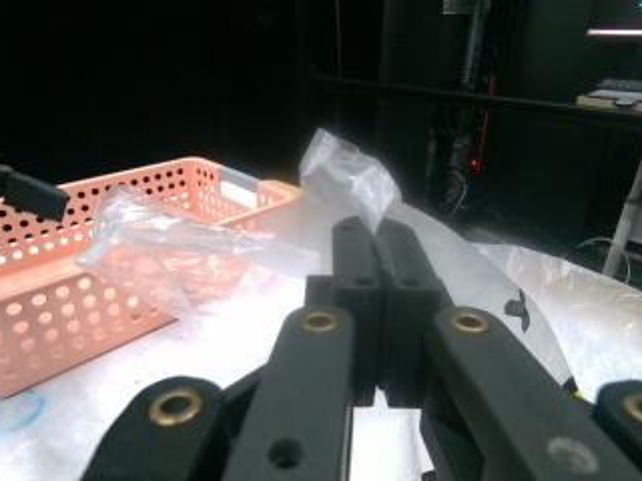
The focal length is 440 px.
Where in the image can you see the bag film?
(352,181)

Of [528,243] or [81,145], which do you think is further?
[528,243]

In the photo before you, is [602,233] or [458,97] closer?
[458,97]

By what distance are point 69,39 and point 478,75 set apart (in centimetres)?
165.4

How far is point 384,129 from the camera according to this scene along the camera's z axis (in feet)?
5.25

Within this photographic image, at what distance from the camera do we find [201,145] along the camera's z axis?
151.5 cm

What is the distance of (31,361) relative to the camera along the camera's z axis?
314 mm

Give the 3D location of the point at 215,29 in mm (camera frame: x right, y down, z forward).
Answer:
(-343, -691, 1428)

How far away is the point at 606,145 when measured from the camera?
57.79 inches

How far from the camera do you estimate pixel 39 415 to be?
0.30 metres

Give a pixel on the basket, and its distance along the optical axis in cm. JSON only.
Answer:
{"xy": [57, 323], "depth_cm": 31.7}

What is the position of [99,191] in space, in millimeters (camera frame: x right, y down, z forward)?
(-251, -56, 501)

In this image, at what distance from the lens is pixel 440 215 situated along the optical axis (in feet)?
6.41

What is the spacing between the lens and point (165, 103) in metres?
1.36

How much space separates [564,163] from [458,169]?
1.528ft

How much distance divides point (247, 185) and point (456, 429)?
444 mm

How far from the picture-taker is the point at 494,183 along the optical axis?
6.601ft

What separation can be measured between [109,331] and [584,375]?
0.35 meters

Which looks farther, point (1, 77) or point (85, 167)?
point (85, 167)
